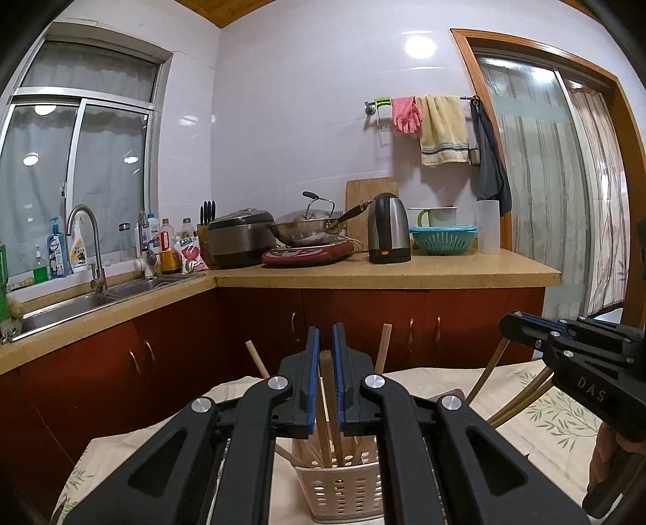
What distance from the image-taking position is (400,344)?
2.155 ft

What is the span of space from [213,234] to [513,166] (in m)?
1.655

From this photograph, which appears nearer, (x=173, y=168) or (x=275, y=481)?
(x=275, y=481)

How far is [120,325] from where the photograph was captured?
0.491m

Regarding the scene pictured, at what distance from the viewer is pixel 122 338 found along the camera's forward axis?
48.8 cm

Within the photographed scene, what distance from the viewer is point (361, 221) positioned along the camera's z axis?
3.714 ft

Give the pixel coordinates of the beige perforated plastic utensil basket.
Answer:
(341, 491)

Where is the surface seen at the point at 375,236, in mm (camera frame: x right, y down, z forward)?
(165, -115, 784)

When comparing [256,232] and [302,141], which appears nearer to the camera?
[256,232]

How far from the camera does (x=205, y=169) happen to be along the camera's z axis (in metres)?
1.447

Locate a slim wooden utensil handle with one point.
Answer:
(328, 400)

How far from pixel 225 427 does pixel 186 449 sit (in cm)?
1.7

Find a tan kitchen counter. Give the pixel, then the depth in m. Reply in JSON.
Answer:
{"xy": [404, 273], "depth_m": 0.633}

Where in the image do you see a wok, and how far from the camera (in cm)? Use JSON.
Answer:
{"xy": [307, 230], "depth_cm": 92.0}

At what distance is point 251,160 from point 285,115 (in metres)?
0.343

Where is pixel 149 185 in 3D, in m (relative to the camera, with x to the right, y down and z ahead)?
(-1.039, -0.514, 1.136)

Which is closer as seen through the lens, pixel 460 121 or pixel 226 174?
pixel 460 121

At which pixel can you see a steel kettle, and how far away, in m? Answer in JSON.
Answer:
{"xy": [389, 228], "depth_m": 0.759}

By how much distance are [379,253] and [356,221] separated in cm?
39.8

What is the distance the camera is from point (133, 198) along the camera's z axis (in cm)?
109.2

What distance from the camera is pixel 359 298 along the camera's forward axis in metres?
0.675

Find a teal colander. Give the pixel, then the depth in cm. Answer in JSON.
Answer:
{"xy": [442, 239], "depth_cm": 82.8}

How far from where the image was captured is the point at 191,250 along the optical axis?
1.041 m
